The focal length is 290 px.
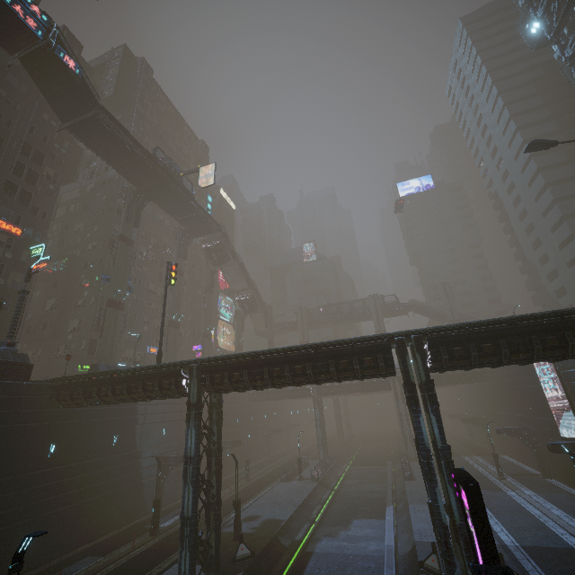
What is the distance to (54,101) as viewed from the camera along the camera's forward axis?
2945 cm

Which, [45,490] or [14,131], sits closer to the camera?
[45,490]

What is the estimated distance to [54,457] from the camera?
2188cm

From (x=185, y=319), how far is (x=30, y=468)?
38.2m

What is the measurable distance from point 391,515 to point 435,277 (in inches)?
2453

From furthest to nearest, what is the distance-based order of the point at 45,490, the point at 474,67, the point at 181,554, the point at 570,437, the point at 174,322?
the point at 474,67 → the point at 174,322 → the point at 570,437 → the point at 45,490 → the point at 181,554

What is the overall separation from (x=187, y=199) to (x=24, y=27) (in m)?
21.9

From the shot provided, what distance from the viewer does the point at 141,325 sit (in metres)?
45.8

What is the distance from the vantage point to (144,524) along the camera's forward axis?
26094 millimetres

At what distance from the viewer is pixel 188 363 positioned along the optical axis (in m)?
19.5

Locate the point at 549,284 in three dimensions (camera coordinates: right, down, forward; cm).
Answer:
(4378, -53, 4806)

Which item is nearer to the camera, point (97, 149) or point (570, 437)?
point (570, 437)

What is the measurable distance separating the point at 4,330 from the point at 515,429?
55645 mm

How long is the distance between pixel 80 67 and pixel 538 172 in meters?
63.2

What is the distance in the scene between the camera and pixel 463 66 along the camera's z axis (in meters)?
63.2

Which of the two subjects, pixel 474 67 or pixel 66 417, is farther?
pixel 474 67

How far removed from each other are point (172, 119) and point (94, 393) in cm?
6803

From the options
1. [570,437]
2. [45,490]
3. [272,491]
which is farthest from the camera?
[272,491]

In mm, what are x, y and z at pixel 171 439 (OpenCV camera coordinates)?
(-13544, 17728, 33469)

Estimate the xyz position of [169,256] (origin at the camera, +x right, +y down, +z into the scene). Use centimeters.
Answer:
(-2338, -614, 5691)

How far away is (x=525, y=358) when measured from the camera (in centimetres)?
1416

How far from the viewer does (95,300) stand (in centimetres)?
3819

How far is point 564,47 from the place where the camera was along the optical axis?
1304 inches
